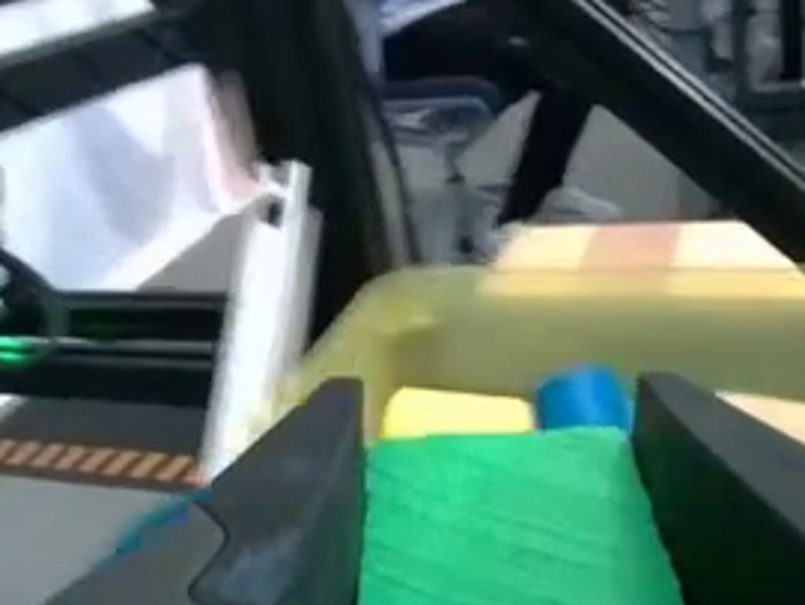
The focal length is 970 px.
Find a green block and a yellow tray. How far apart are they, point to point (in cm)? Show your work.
Green block: pixel (517, 603), depth ≈ 8.6 cm
Yellow tray: pixel (457, 329), depth ≈ 34.7 cm
Gap across the image ≈ 1.6 cm
Depth gap = 34.7 − 8.6 = 26.1 cm
Straight-line distance = √(gap across the image² + depth gap²) = √(1.6² + 26.1²) = 26.1 cm
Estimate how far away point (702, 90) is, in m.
0.303
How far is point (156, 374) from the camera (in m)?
0.431
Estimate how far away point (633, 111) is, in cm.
30.1
